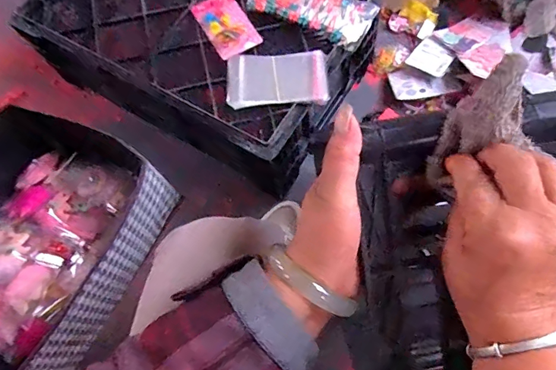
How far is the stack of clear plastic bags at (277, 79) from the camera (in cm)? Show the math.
Endpoints: (226, 85), (327, 79)
True size: about 17.2 cm
Apparent size = sqrt((327 - 226)^2 + (85 - 79)^2) = 101 px
Focal length: about 440 px
Depth = focal length * true size / apparent size = 440 * 17.2 / 101 = 74.9 cm
